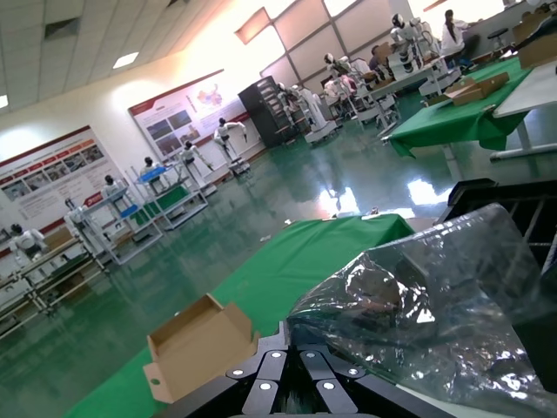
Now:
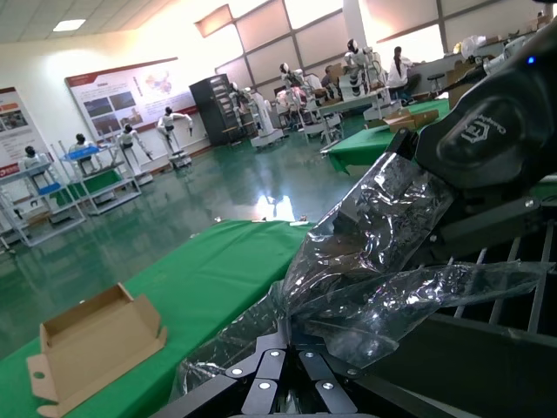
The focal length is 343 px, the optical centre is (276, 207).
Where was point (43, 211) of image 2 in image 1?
[126, 231]
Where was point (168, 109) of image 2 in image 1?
[221, 120]
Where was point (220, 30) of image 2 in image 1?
[260, 33]
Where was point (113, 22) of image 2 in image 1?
[162, 48]
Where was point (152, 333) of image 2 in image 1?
[246, 338]
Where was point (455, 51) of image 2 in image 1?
[518, 1]
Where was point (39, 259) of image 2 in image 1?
[129, 276]
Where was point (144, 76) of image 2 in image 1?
[196, 92]
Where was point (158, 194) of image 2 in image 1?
[224, 203]
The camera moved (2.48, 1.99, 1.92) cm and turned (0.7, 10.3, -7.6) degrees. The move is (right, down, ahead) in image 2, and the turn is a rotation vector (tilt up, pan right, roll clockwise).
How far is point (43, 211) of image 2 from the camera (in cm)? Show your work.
In image 1: (126, 231)
Lens distortion: small
Corrected for the turn = (126, 231) rotated by (-0.7, -10.3, 7.6) degrees = (43, 211)
Shift in x = 43 - 43 = 0 px, too small to triangulate
Depth by eye: about 626.1 cm
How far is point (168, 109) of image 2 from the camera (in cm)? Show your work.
In image 1: (221, 120)
Lens distortion: small
Corrected for the turn = (221, 120) rotated by (-0.7, -10.3, 7.6) degrees = (168, 110)
Shift in y = 110 - 109 = 1 px, too small to triangulate
Depth by eye: about 801.5 cm
